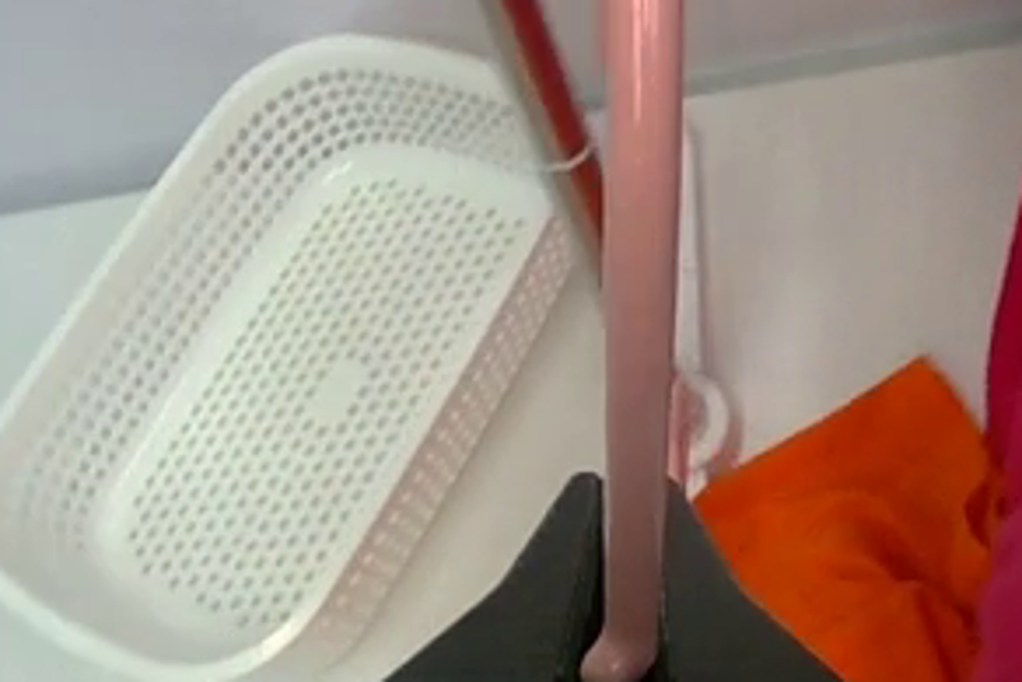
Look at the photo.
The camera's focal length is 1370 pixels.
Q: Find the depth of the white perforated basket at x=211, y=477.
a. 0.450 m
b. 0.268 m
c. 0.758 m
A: c
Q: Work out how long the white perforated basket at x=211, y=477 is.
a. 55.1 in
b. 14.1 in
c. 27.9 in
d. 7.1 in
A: b
